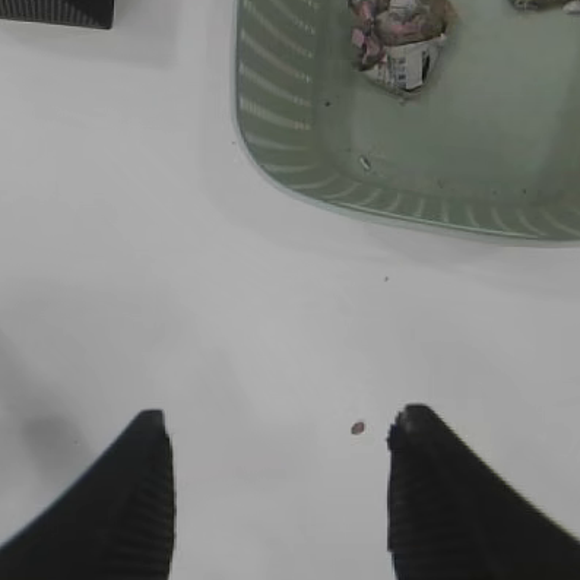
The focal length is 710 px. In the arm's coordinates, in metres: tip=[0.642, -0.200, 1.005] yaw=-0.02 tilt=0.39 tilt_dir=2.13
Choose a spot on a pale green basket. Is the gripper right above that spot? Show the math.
Pale green basket: at (567, 151)
Where the gripper would land: (367, 284)
Gap right in the image ≈ 0.085 m
Gap up in the image ≈ 0.060 m
Image right, in the arm's axes = (cos(yaw), sin(yaw)) = (cos(-0.02), sin(-0.02)) = (1.000, -0.020)
Image up, in the arm's axes = (-sin(yaw), cos(yaw)) = (0.020, 1.000)
Move = gap right × image right + gap up × image up = 0.085 × (1.000, -0.020) + 0.060 × (0.020, 1.000) = (0.086, 0.058) m
Goal = tip + move = (0.642, -0.200) + (0.086, 0.058) = (0.728, -0.142) m
Distance to move = √(0.086² + 0.058²) = 0.104 m
Lined up (within 0.02 m)? 0.104 ≥ 0.02, so no
